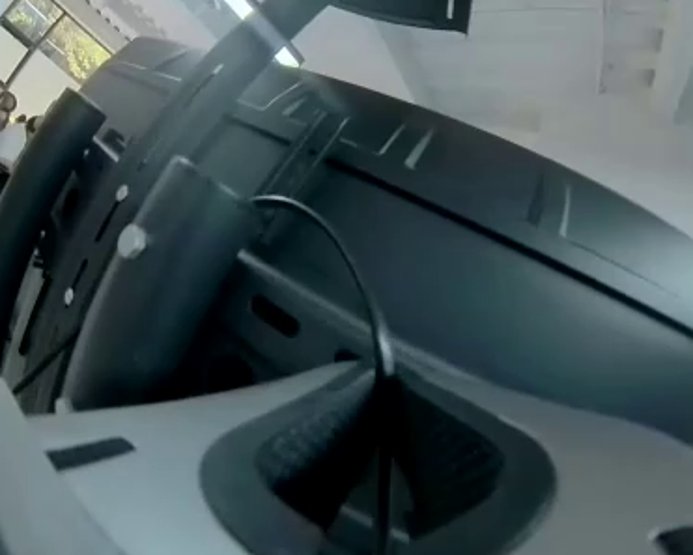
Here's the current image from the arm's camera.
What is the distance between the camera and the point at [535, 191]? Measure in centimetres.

22.8

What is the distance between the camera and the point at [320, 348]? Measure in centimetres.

14.1

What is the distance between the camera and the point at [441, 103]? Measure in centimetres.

176.3

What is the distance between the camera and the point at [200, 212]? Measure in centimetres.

11.2

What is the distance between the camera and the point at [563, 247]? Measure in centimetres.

20.7

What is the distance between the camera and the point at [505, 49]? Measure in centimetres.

108.7

